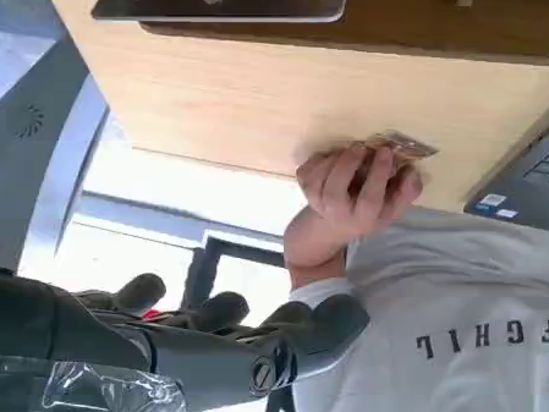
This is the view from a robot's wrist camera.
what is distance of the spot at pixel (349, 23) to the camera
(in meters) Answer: ~0.148 meters.
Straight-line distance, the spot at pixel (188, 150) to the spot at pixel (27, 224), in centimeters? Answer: ~74.2 centimeters.
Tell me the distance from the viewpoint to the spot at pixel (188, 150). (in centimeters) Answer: ~60.9 centimeters.
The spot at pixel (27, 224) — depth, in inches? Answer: ~46.2 inches.
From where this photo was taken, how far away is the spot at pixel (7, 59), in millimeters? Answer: ~2029 millimeters.
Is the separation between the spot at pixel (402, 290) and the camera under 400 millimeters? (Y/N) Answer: N.
